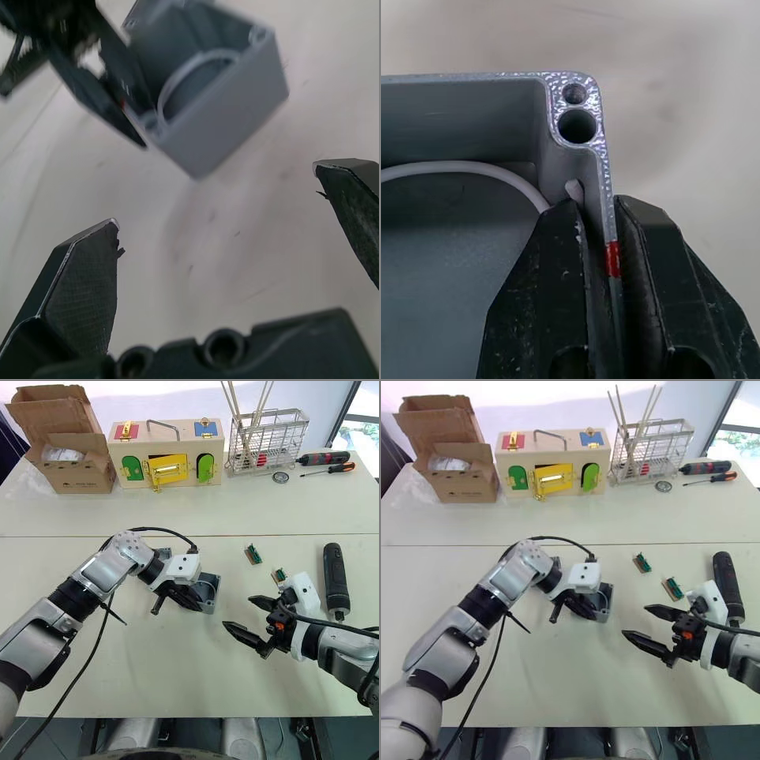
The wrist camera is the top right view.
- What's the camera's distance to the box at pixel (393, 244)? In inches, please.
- 4.1 in
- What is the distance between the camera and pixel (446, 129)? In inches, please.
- 3.7 in
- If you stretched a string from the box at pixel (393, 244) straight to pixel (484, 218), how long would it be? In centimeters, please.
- 2.2 cm
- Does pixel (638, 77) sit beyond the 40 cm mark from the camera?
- no
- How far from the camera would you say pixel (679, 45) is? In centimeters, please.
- 16.1 cm
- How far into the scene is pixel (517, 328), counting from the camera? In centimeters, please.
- 6.0 cm
